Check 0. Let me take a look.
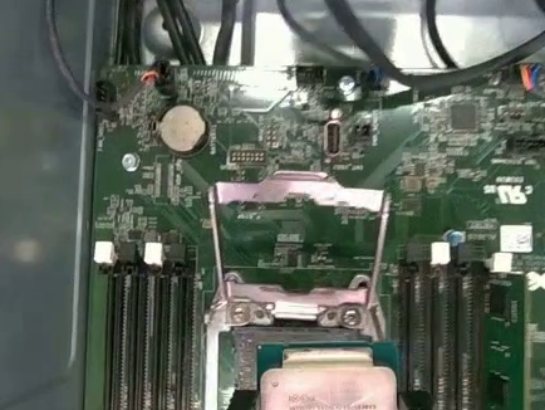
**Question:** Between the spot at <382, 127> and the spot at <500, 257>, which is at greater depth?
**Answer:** spot at <382, 127>

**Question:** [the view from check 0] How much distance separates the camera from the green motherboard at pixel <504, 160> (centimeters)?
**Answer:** 21.2

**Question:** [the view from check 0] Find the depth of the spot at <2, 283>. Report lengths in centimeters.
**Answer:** 16.5

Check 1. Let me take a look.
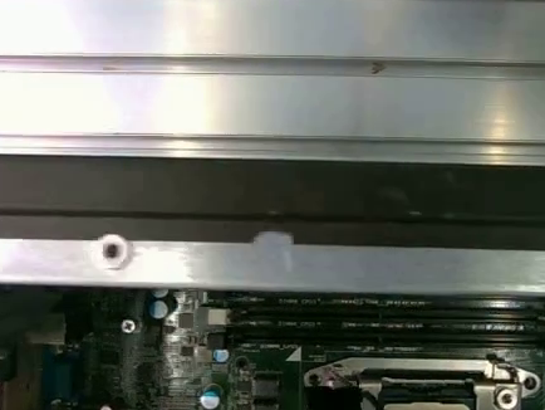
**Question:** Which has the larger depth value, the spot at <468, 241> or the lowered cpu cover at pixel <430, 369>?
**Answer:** lowered cpu cover at pixel <430, 369>

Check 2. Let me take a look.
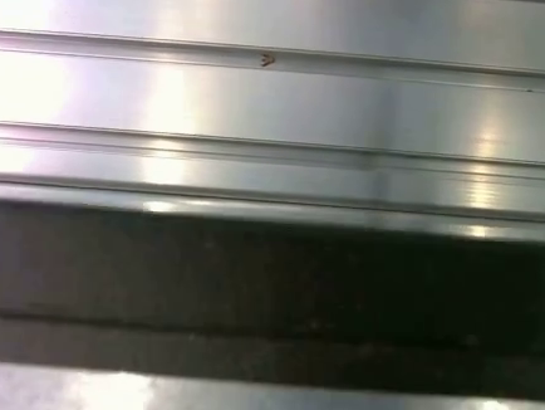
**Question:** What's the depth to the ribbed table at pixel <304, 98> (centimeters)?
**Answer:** 21.8

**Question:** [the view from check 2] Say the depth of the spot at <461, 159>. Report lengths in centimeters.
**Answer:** 21.5

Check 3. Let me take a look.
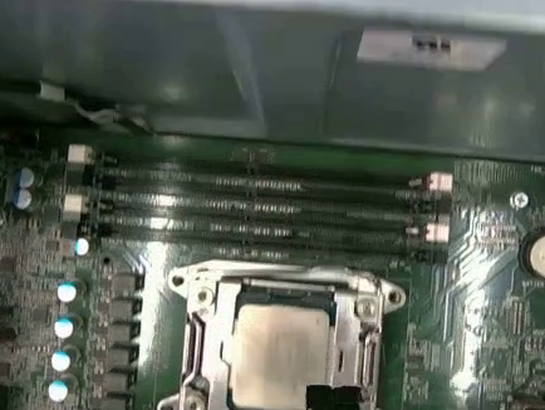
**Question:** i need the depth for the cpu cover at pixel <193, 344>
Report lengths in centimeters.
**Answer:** 21.1

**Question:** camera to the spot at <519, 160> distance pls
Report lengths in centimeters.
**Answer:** 21.2

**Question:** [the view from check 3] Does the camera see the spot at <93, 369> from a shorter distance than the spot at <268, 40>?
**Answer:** no

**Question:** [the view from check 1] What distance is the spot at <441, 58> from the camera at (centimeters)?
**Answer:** 24.5

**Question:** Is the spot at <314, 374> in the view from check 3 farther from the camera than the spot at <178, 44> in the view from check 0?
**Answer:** no

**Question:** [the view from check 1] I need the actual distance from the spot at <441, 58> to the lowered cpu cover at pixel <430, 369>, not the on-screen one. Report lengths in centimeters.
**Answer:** 14.9

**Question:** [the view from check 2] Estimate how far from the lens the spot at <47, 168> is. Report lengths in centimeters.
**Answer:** 22.2

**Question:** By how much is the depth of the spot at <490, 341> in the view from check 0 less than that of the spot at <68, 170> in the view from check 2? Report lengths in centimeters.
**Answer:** 2.9

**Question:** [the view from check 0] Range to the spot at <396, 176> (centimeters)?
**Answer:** 21.5

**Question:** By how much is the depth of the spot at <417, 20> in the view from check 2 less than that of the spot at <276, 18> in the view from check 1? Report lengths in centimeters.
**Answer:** 3.8

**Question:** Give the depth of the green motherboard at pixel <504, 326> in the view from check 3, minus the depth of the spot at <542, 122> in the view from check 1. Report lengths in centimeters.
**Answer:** -3.3

